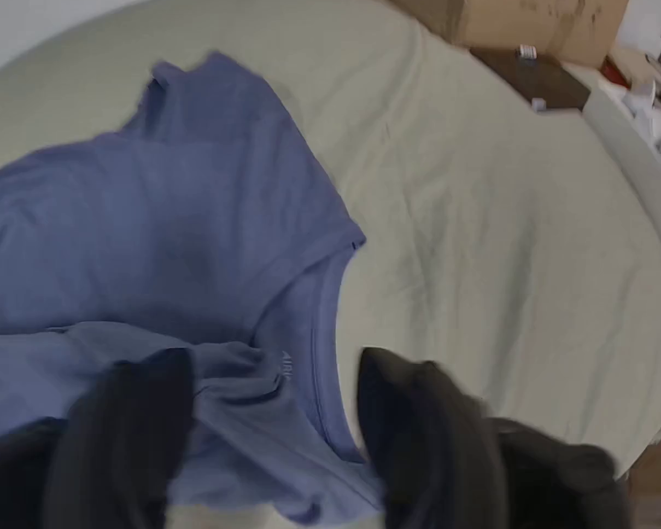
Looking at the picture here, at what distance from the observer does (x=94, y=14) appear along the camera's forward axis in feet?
1.675

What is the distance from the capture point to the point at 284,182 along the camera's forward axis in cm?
24.9

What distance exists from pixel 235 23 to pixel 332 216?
1.452 ft

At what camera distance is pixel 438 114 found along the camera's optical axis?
0.319m

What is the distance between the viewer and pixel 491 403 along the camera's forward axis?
0.651ft

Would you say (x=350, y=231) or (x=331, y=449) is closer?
(x=331, y=449)

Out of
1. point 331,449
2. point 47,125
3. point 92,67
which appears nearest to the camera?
point 331,449

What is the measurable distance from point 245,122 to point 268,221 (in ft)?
0.386

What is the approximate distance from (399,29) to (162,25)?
462 millimetres

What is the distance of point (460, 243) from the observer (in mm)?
251

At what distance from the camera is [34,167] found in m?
0.254

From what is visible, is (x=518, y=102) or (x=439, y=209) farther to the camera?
(x=518, y=102)

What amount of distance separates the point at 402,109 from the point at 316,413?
310mm

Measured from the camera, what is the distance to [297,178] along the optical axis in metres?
0.252

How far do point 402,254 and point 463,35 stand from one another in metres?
0.435

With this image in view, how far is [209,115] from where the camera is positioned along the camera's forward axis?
0.278 metres

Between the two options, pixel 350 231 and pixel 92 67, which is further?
pixel 92 67

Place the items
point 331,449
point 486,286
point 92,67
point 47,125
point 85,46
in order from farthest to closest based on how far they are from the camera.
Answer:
point 85,46 > point 92,67 > point 47,125 > point 486,286 > point 331,449

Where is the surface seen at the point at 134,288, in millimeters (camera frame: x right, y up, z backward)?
(-154, -23, -213)

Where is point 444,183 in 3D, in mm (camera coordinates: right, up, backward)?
(109, 72, -276)

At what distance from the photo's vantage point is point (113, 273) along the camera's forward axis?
21.6 centimetres

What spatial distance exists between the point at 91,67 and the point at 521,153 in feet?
2.275

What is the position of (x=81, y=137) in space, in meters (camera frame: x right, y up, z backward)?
(-0.314, 0.158, -0.283)
